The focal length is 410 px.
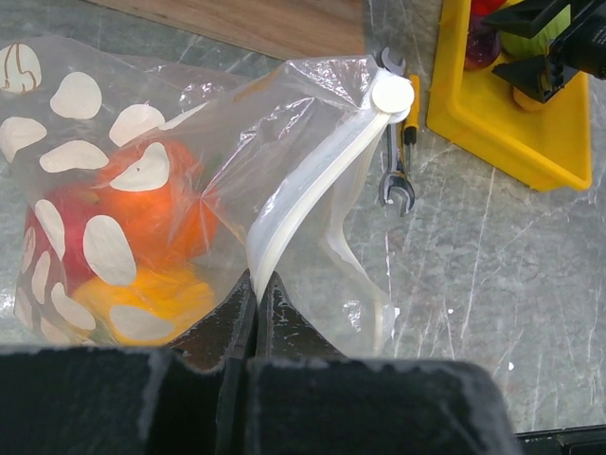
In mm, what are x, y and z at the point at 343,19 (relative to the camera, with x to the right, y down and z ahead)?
(49, -254, 501)

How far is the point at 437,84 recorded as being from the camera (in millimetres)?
530

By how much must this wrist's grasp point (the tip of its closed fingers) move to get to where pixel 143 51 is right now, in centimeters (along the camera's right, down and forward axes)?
(-13.9, -18.7, 23.5)

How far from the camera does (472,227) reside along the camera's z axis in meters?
0.53

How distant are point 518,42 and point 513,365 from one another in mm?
454

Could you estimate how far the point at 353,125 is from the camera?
147 mm

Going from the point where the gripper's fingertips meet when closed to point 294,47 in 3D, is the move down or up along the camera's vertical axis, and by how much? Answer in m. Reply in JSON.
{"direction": "up", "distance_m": 0.219}

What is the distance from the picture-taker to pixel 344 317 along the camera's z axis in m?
0.41

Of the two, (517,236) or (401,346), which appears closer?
(401,346)

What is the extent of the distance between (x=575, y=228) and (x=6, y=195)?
2.335 ft

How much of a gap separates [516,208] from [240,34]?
0.43 meters

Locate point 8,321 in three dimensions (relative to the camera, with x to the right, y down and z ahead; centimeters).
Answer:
(-21.3, 6.8, 28.2)

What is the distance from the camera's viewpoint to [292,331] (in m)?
0.09

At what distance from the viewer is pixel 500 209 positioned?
0.56 m

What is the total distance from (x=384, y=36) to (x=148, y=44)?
0.31 meters

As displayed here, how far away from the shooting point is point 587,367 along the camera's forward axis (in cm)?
55.5

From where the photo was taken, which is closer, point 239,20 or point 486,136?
point 239,20

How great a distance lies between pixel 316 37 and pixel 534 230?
0.39 m

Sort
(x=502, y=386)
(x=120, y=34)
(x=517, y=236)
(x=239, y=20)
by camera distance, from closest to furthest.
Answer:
(x=120, y=34) → (x=239, y=20) → (x=502, y=386) → (x=517, y=236)

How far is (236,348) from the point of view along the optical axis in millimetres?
79

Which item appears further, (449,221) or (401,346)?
(449,221)

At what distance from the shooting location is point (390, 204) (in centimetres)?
47.4

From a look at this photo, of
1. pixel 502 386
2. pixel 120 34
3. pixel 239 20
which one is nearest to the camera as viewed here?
pixel 120 34

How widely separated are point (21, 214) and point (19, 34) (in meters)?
0.16

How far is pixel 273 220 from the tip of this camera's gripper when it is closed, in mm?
30

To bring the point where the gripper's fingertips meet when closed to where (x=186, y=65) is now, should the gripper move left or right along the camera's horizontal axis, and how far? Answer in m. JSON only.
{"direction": "left", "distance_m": 0.101}

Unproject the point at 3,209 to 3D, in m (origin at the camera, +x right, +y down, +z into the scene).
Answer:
(-0.229, -0.014, 0.298)
